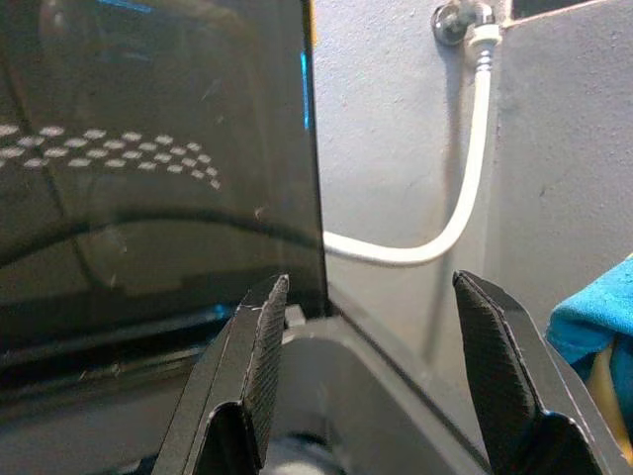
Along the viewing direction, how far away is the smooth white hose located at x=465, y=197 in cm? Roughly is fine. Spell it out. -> forty-seven centimetres
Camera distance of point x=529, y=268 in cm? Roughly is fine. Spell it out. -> sixty centimetres
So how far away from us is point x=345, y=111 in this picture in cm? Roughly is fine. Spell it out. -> forty-eight centimetres
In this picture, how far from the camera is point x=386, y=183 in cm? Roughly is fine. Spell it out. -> fifty-four centimetres
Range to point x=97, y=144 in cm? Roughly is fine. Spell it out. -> twenty-five centimetres
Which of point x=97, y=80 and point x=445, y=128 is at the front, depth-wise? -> point x=97, y=80
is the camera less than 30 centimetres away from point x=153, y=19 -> yes
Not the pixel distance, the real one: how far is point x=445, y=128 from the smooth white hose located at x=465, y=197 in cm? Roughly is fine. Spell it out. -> thirteen centimetres
